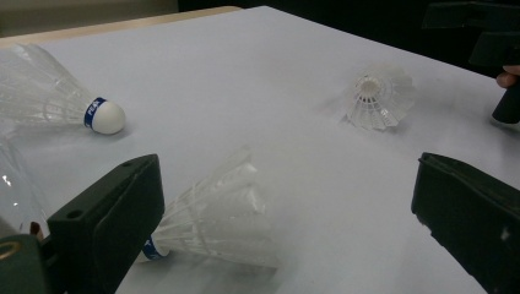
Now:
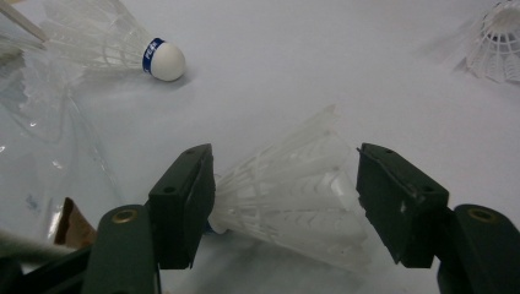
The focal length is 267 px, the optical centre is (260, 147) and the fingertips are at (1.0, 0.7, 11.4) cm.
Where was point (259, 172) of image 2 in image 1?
[194, 197]
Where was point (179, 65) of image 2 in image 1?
[120, 120]
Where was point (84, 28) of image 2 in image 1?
[26, 88]
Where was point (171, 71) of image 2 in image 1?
[111, 125]
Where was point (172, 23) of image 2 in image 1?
[111, 85]
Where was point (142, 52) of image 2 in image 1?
[85, 109]
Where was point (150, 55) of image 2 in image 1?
[92, 112]
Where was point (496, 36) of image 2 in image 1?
[364, 98]
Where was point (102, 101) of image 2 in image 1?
[37, 153]
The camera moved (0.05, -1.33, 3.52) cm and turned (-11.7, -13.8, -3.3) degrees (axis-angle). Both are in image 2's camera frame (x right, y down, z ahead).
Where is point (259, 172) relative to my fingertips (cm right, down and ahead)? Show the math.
Match in image 1: (194, 197)
Lens distortion: small
Without the rotation = (194, 197) rotated by (11.7, 13.8, 3.3) degrees = (259, 139)
Parallax in y = 139 − 172 = -33 px
Pixels from centre = 139 − 147 = -8 px
Depth = (focal length × move down − pixels from centre × move ahead) ÷ parallax = (267 × (-1.33) − (-8) × 3.52) ÷ (-33) = (-355.11 − (-28.16)) ÷ (-33) = -326.95 ÷ (-33) = 9.9 cm
Right of the camera = (x − centre x) × depth ÷ focal length = (259 − 260) × 9.9 ÷ 267 = 0.0 cm
Down from the camera = (y − centre y) × depth ÷ focal length = (172 − 147) × 9.9 ÷ 267 = 0.9 cm
From the fingertips = (right, down, depth) − fingertips = (0.0, 0.9, 9.9) − (1.0, 0.7, 11.4) = (-1.0, 0.2, -1.5) cm
Is that point where the fingertips would close? yes
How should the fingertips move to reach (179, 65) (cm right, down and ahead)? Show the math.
Match in image 1: (120, 120)
Lens distortion: small
Without the rotation = (120, 120) rotated by (11.7, 13.8, 3.3) degrees = (193, 62)
Parallax in x = 193 − 179 = 14 px
Pixels from centre = 193 − 260 = -67 px
Depth = (focal length × move right − pixels from centre × move ahead) ÷ parallax = (267 × 0.05 − (-67) × 3.52) ÷ 14 = (13.35 − (-235.84)) ÷ 14 = 249.19 ÷ 14 = 17.8 cm
Right of the camera = (x − centre x) × depth ÷ focal length = (179 − 260) × 17.8 ÷ 267 = -5.4 cm
Down from the camera = (y − centre y) × depth ÷ focal length = (65 − 147) × 17.8 ÷ 267 = -5.5 cm
From the fingertips = (right, down, depth) − fingertips = (-5.4, -5.5, 17.8) − (1.0, 0.7, 11.4) = (-6.4, -6.2, 6.4) cm
Is that point where the fingertips would close? no
